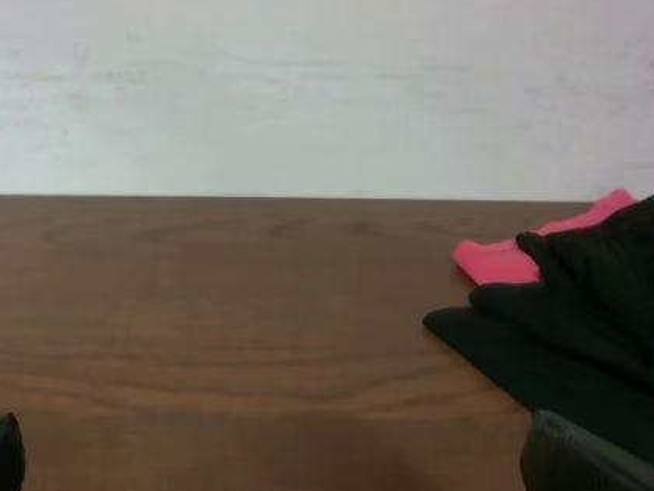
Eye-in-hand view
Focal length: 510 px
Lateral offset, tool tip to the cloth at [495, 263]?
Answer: The side offset from the fingertips to the cloth at [495, 263] works out to 0.206m right.
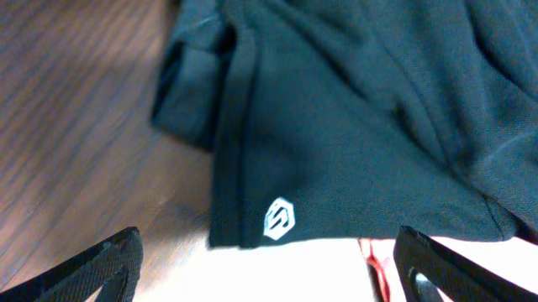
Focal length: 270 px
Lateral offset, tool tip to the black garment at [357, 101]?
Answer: The side offset from the fingertips to the black garment at [357, 101] works out to 0.047m right.
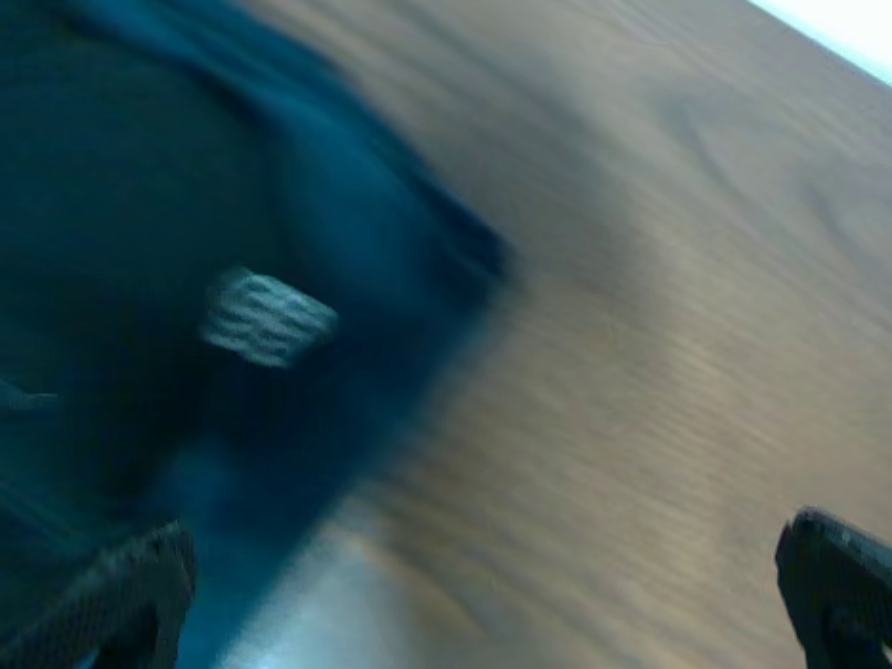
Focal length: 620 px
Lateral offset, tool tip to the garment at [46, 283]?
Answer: The side offset from the fingertips to the garment at [46, 283] works out to 0.154m left.
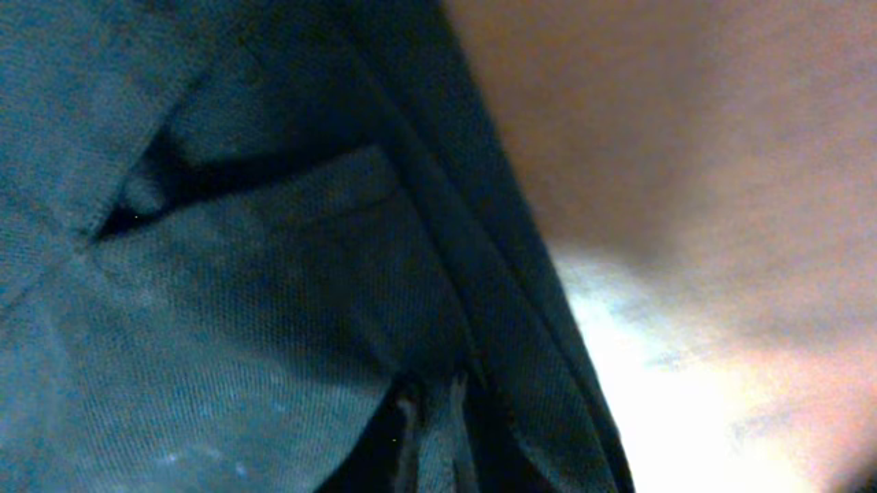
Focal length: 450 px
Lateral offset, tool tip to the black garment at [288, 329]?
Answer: The side offset from the fingertips to the black garment at [288, 329] works out to 0.028m left.
